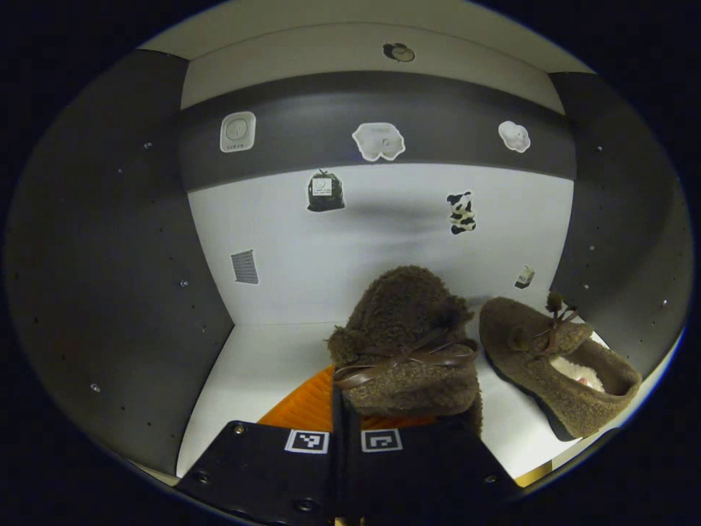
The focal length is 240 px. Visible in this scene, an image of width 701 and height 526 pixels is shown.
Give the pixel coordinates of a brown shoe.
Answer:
(401, 344)

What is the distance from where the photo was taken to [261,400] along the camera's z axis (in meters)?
0.173

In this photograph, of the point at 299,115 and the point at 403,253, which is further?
the point at 403,253

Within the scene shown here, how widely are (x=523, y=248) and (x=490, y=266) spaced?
5.8 cm

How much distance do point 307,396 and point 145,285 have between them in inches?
6.28

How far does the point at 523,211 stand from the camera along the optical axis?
0.222m

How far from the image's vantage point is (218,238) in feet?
0.737

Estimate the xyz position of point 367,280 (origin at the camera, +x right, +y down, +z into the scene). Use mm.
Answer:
(19, 22, 257)

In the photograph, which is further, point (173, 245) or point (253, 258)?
point (253, 258)

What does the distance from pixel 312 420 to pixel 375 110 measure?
0.856 ft

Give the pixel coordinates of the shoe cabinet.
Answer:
(112, 292)

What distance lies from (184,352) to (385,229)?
247 mm

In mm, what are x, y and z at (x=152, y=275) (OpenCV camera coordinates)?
(-167, 11, 145)

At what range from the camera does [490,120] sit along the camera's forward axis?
17.3cm

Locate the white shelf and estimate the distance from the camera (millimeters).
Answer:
[267, 366], 216 millimeters

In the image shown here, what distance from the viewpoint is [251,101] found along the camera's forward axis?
6.30 inches

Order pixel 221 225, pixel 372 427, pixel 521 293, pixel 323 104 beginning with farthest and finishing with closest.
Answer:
pixel 521 293, pixel 221 225, pixel 323 104, pixel 372 427

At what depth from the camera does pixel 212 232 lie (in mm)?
221

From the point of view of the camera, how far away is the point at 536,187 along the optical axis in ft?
0.676

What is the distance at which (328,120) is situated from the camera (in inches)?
7.01
